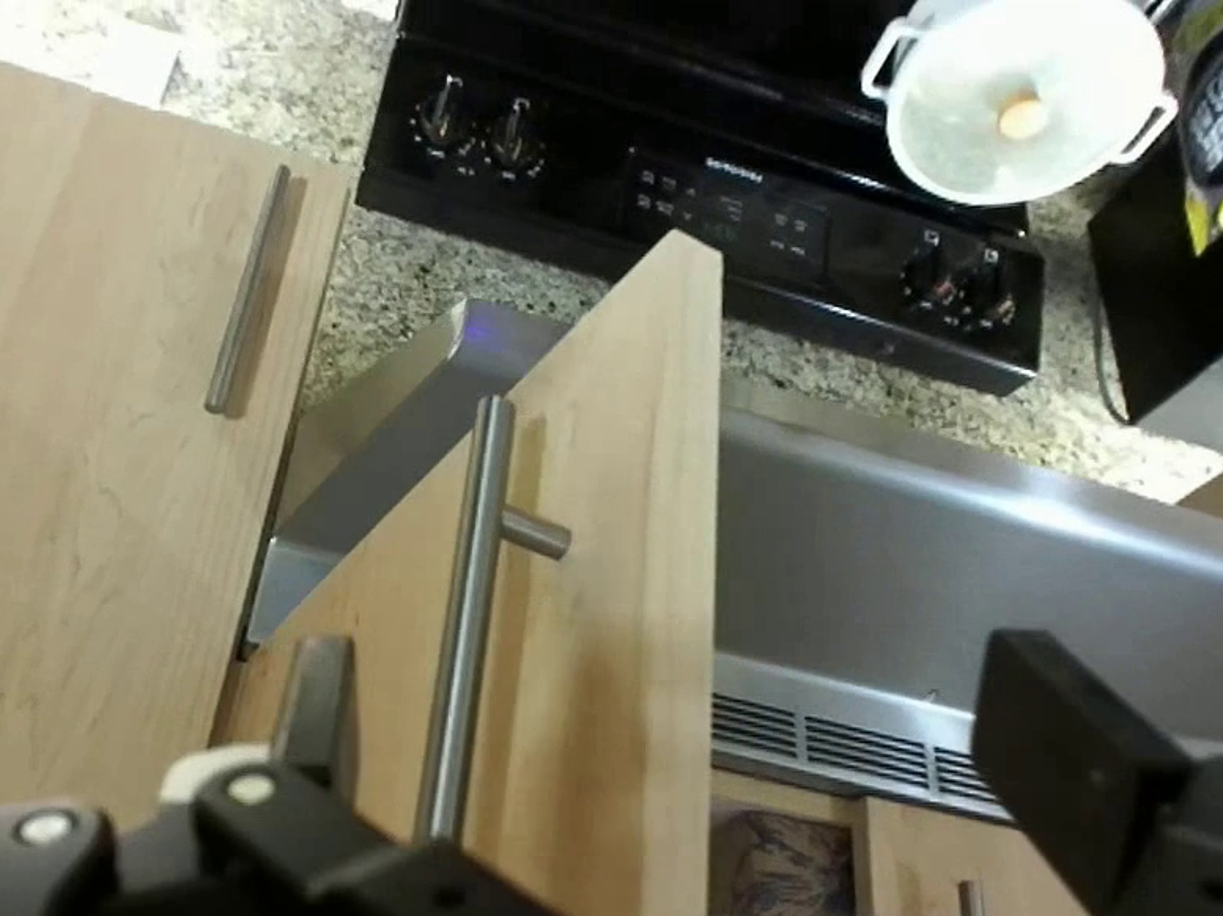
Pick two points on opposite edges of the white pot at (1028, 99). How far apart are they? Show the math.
Actual span ~ 28.9 cm
Edge pixels: (886, 103), (1176, 103)
Span in pixels = 1176 - 886 = 290 px
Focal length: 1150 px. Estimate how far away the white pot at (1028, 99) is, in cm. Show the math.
Depth = focal length * actual span / span in pixels = 1150 * 28.9 / 290 = 114.6 cm
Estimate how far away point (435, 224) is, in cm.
117.5
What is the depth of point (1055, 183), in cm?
123.4
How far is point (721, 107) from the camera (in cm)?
129.5
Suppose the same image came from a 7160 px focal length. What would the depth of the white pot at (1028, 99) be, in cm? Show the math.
Depth = focal length * actual span / span in pixels = 7160 * 28.9 / 290 = 713.5 cm
